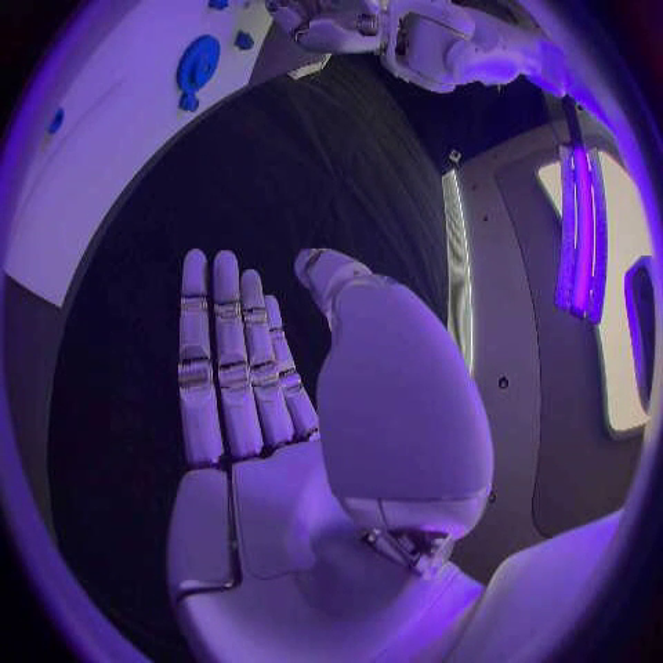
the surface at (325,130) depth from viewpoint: 76.2 cm
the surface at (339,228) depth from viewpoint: 73.4 cm
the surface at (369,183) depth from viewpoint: 88.8 cm
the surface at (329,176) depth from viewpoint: 73.7 cm
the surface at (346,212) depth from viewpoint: 76.5 cm
